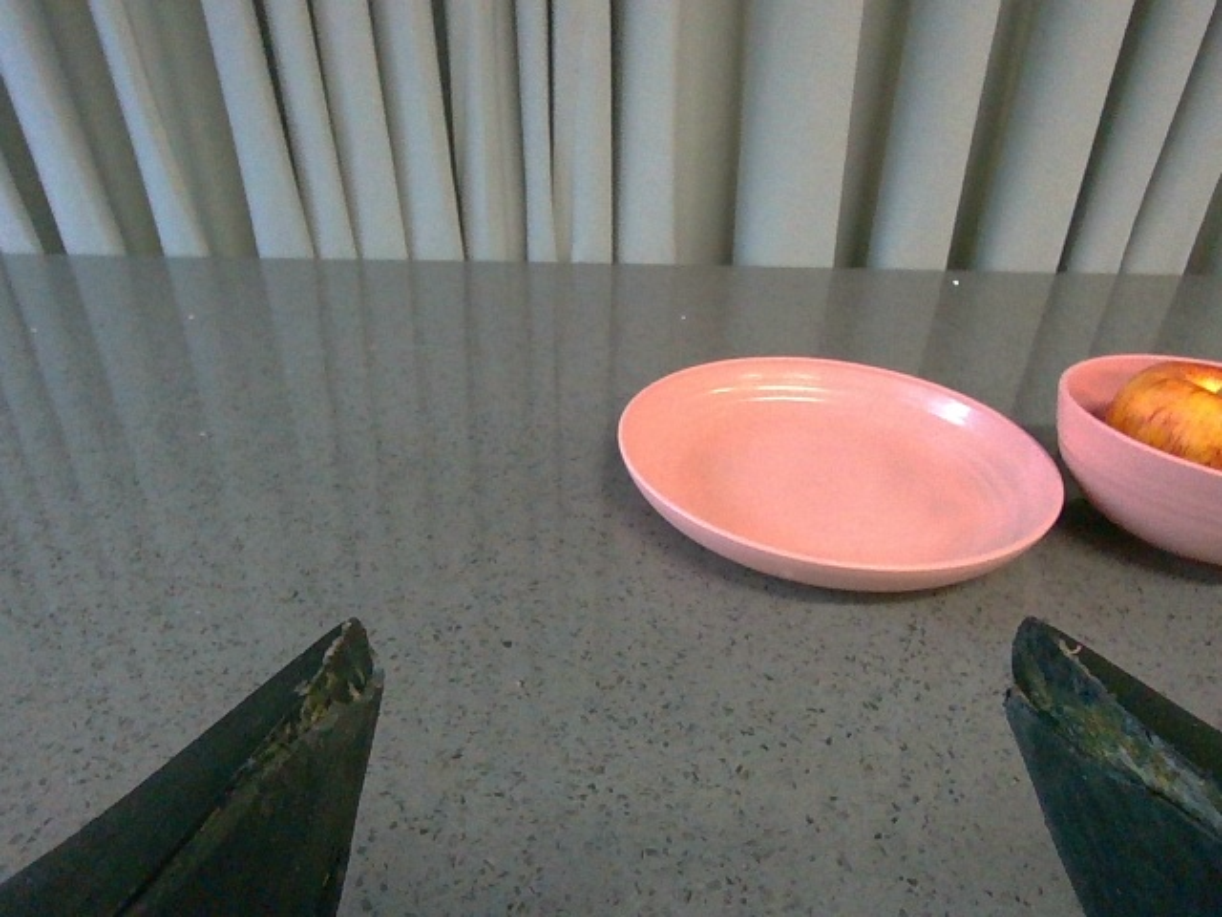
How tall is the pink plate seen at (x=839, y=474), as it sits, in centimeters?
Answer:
2.7cm.
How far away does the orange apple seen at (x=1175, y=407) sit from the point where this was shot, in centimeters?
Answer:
31.3cm.
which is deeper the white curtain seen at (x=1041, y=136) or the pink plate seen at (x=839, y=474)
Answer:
The white curtain.
